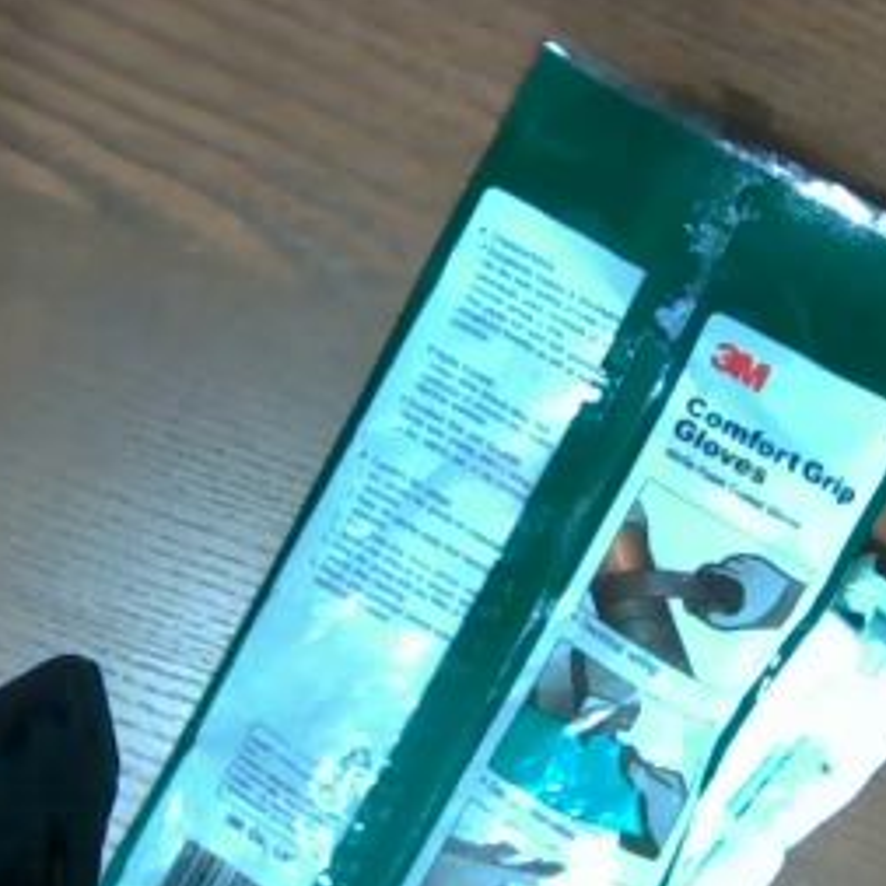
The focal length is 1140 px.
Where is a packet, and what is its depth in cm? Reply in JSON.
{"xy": [677, 351], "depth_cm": 29.9}
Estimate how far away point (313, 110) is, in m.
0.313
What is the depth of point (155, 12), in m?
0.309
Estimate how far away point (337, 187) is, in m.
0.315
